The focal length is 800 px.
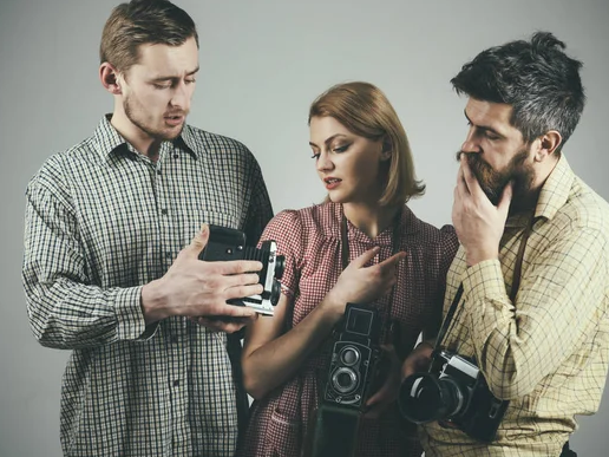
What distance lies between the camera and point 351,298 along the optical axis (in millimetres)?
1988

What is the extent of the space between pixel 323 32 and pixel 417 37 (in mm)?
322

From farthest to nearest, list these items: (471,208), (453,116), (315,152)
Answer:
(453,116), (315,152), (471,208)

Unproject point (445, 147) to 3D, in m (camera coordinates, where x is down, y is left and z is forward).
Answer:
(-0.28, -0.48, 2.72)

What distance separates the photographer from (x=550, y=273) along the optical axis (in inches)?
64.9

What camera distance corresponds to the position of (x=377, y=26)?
2.78 metres

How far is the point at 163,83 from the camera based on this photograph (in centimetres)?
198

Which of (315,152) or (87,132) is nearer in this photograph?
(315,152)

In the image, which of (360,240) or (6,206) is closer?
(360,240)

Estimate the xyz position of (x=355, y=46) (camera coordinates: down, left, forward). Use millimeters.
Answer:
(-627, -177, 2770)

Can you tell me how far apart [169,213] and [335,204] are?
1.44 ft

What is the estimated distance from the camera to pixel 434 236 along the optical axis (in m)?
2.13

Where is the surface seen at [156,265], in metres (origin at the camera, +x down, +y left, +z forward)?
(0.09, 0.38, 2.04)

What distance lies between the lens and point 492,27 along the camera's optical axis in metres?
2.77

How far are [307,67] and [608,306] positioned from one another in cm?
142

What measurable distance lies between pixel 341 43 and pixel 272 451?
143cm

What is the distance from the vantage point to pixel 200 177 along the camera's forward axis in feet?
6.90

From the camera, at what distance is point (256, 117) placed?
9.08 feet

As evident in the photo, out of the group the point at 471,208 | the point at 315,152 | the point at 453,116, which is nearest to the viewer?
the point at 471,208

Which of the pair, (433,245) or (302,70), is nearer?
(433,245)

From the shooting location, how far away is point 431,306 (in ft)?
6.87

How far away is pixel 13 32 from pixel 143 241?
4.02 ft

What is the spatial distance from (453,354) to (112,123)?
1029mm
